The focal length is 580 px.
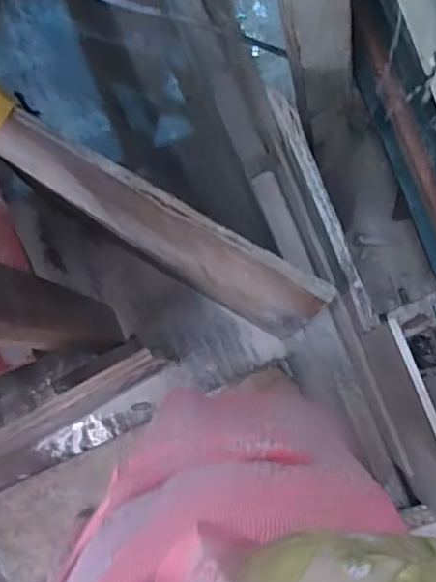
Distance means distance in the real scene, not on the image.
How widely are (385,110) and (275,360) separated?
23.17 inches

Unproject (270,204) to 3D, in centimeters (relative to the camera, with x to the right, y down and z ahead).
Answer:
(9.9, -15.3, 108.4)

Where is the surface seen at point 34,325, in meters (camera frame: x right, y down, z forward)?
(-0.229, 0.048, 0.765)

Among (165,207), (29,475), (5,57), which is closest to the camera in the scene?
(165,207)

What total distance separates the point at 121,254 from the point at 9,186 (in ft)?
0.808

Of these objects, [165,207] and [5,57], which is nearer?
[165,207]

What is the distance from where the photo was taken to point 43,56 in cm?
133.1

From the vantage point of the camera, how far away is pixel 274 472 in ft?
1.440

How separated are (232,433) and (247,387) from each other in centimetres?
66.6

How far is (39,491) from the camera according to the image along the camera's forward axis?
119.3cm

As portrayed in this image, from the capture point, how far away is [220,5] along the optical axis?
118.3cm

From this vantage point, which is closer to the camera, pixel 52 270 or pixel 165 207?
pixel 165 207

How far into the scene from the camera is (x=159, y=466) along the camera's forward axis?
49.6 centimetres

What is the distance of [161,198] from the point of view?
0.653 metres

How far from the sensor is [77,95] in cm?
131.9

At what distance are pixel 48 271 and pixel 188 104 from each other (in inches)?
18.26

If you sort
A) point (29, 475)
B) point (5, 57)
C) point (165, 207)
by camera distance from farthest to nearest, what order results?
point (5, 57), point (29, 475), point (165, 207)

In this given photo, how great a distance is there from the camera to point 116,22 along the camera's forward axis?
1.372 m

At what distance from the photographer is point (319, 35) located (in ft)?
2.261

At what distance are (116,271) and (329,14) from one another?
2.362ft

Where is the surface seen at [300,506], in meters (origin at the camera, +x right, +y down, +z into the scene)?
(0.059, 0.153, 0.396)

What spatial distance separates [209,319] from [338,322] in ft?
1.046
